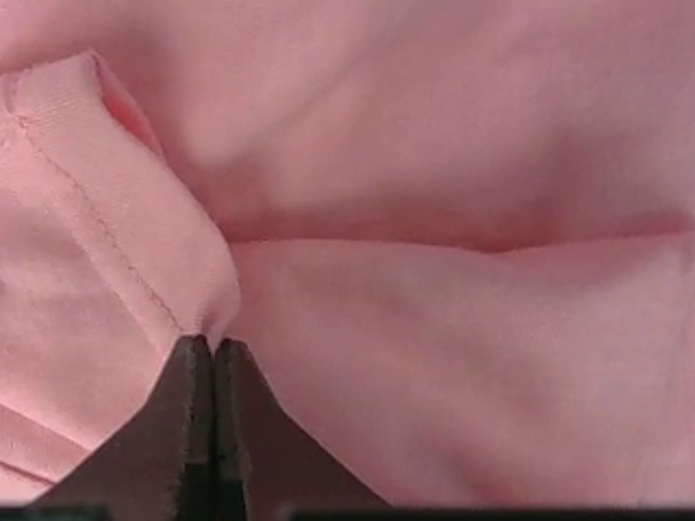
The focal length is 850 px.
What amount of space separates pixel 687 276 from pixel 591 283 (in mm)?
14

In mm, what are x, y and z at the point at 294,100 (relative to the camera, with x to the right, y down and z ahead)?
(-9, -26, 140)

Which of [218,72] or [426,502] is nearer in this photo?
[218,72]

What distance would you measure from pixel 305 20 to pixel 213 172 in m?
0.031

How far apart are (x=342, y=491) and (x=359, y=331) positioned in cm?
7.1

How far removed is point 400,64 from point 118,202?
0.052m

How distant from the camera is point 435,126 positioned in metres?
0.145

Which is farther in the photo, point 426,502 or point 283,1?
point 426,502

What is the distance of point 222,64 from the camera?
0.445 ft

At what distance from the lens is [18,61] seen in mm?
136

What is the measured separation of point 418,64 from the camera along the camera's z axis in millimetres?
139

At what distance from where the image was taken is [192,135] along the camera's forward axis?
14.2cm

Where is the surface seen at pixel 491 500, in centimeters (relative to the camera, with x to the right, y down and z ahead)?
(2.6, 4.3, 15.9)

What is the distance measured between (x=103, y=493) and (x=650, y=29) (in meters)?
0.105

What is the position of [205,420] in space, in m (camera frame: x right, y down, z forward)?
(-0.018, 0.020, 0.104)

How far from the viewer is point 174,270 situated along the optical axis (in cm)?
14.4

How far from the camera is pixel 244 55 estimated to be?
135mm

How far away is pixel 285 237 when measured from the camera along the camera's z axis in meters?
0.154

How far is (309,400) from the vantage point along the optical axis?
15.7 centimetres

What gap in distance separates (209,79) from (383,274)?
45mm
